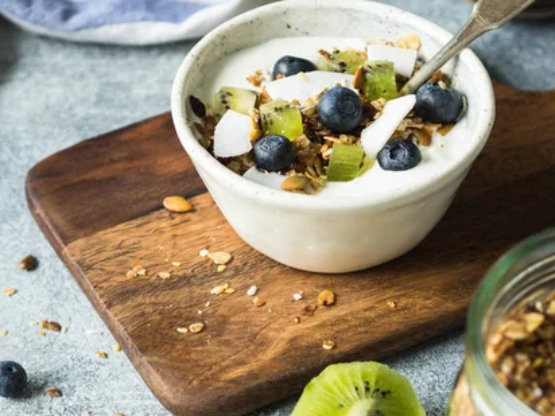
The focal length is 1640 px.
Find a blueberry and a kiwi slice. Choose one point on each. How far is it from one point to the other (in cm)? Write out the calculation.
Blueberry: pixel (438, 104), depth ≈ 64.0 cm
Kiwi slice: pixel (341, 61), depth ≈ 67.0 cm
Offset in the image plane ≈ 4.1 cm
Depth offset = 67.0 − 64.0 = 3.0 cm
Distance = √(offset in the image plane² + depth offset²) = √(4.1² + 3.0²) = 5.1 cm
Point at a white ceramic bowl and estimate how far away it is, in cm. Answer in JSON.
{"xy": [314, 214], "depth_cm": 61.0}
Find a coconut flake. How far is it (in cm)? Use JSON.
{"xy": [307, 85], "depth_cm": 65.1}
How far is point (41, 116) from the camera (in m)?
0.759
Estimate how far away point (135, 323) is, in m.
0.641
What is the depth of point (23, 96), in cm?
77.0
